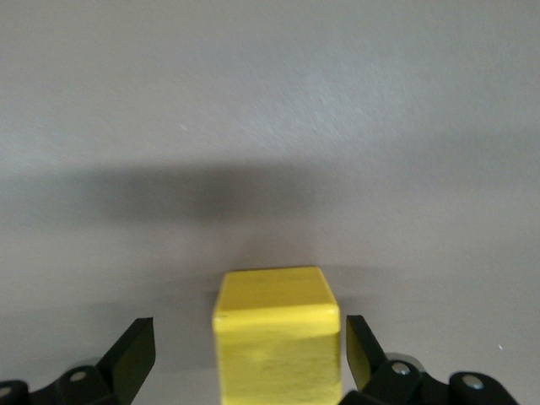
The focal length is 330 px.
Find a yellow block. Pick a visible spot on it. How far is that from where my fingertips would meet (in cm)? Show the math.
Where the fingertips would meet: at (250, 322), depth: about 16.4 cm
Yellow block: at (276, 315), depth: about 12.7 cm
Forward = object depth - fingertip depth = 12.7 - 16.4 = -3.7 cm
Right of the fingertips: about 1.2 cm
Down from the fingertips: about -1.6 cm
Total distance = sqrt(forward^2 + right^2 + down^2) = sqrt((-3.7)^2 + 1.2^2 + (-1.6)^2) = 4.2 cm
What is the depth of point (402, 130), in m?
0.164
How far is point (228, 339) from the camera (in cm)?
12.7
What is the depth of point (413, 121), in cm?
16.4
